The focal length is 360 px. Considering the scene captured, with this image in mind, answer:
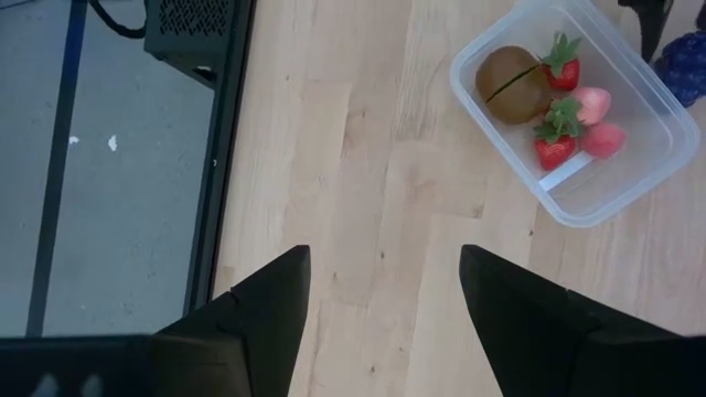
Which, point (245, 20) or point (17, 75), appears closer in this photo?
point (245, 20)

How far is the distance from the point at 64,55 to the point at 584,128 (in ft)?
5.655

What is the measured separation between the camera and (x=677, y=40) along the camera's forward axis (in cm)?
27.8

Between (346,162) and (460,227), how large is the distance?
125mm

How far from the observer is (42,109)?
134.7 centimetres

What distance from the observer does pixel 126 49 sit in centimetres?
129.3

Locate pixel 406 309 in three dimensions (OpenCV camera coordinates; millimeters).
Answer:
(48, 102, 339)

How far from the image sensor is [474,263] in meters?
0.094

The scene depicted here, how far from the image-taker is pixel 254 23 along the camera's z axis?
365mm

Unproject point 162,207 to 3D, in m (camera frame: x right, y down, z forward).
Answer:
(-0.690, 0.022, 1.268)

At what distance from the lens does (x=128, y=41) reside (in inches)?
50.81

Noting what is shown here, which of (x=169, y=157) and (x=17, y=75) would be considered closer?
(x=169, y=157)

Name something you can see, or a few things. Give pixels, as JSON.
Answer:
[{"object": "tub", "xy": [618, 182]}]

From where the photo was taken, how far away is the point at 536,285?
77 millimetres

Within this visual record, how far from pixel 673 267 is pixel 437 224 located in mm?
205

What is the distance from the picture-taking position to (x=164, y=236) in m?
1.266

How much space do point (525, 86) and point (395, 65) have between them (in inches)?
4.80

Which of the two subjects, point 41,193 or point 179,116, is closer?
point 179,116
